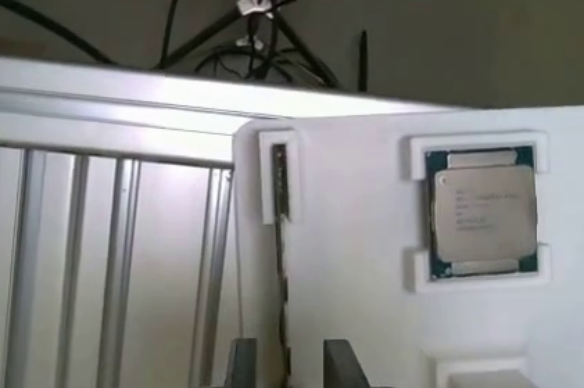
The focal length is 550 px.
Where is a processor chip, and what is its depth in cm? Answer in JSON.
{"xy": [483, 198], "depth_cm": 21.9}
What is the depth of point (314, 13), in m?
1.103
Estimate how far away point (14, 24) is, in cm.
106.9
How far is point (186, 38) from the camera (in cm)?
108.7
